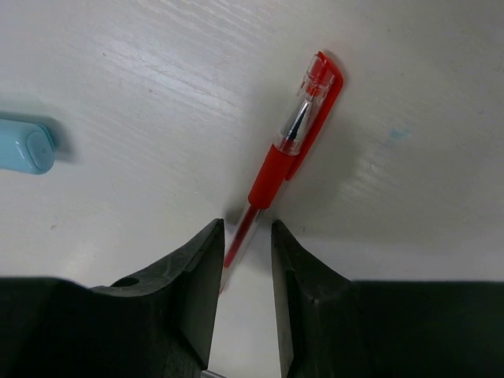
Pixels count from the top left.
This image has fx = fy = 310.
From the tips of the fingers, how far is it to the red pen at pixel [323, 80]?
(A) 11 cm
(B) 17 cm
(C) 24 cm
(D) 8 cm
D
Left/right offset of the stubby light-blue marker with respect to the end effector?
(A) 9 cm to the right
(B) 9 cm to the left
B
